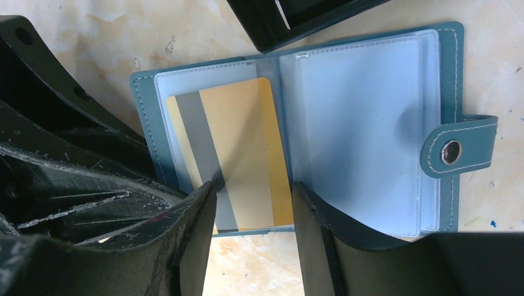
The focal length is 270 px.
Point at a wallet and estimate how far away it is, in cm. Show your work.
Location: (332, 115)
Opposite edges: (157, 172), (497, 119)
Size in the image = sqrt((497 - 157)**2 + (172 - 119)**2) = 344 px
Actual size ~ 16.7 cm
Distance = focal length * actual size / size in the image = 270 * 16.7 / 344 = 13.1 cm
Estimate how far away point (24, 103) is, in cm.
13.1
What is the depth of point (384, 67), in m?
0.12
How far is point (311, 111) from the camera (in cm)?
13.2
